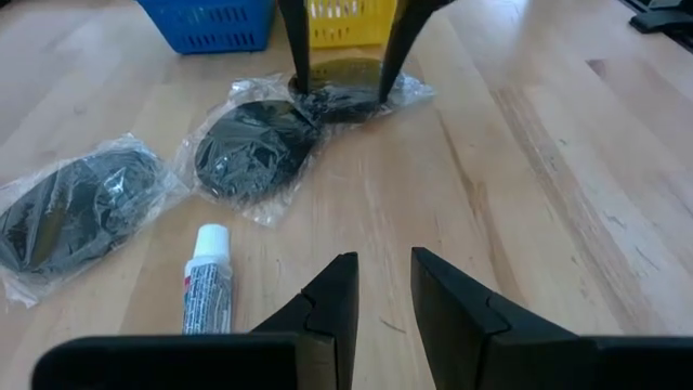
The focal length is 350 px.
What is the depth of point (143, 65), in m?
0.338
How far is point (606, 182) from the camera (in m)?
0.214
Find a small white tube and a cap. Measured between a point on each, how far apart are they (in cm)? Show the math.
Small white tube: at (208, 274), depth ≈ 15.9 cm
Cap: at (212, 233), depth ≈ 17.8 cm
Offset across the image ≈ 1.8 cm
Depth offset = 17.8 − 15.9 = 1.9 cm
Distance = √(offset across the image² + depth offset²) = √(1.8² + 1.9²) = 2.6 cm
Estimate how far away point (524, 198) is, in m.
0.208
